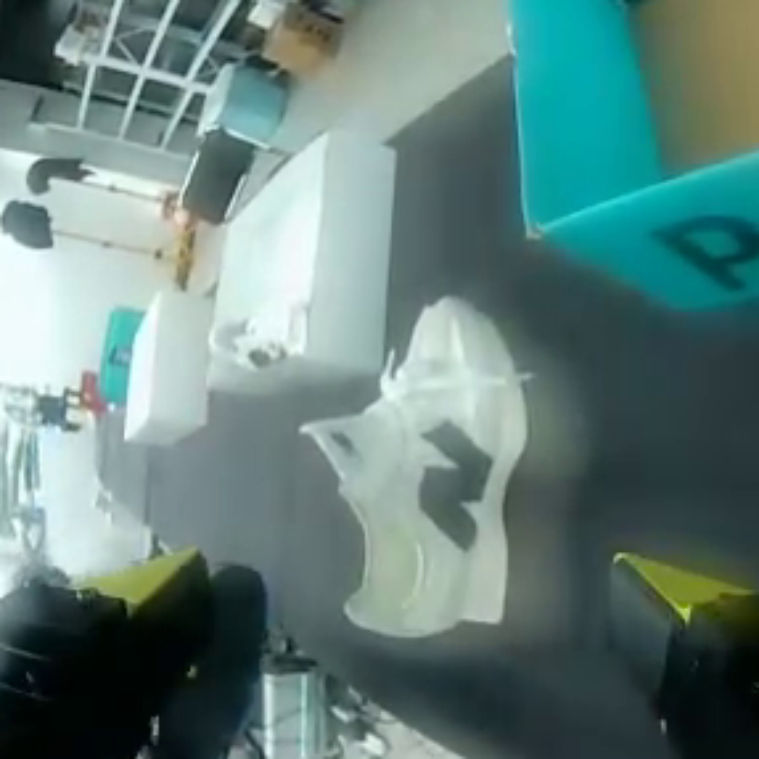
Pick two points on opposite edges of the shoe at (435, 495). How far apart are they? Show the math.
Actual size ≈ 22.3 cm
Opposite edges: (404, 360), (465, 623)
Apparent size = √((465 − 404)² + (623 − 360)²) = 270 px
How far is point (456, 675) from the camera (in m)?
0.458
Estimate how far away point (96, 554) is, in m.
3.641
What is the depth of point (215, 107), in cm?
340.8
